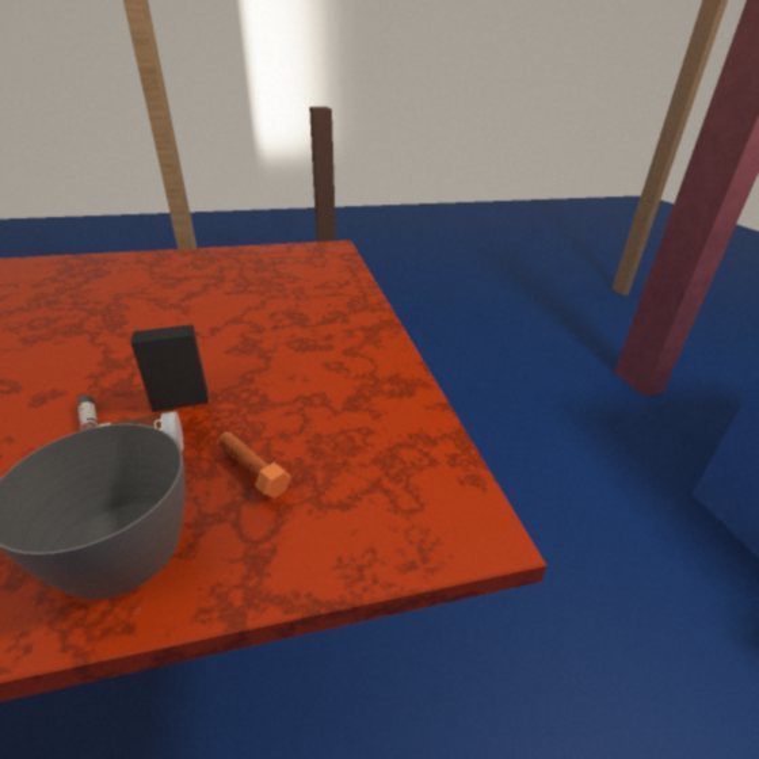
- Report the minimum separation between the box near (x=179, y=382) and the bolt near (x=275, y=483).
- Approximately 0.102 m
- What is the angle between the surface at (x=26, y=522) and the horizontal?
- Approximately 77°
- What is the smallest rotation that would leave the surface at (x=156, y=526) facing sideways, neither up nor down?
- Approximately 9°
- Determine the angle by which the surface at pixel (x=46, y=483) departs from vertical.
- Approximately 11°
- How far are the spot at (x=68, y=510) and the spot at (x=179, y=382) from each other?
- Approximately 0.205 m
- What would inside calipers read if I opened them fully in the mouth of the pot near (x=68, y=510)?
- Approximately 0.147 m
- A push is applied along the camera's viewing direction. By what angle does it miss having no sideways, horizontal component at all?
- Approximately 56°
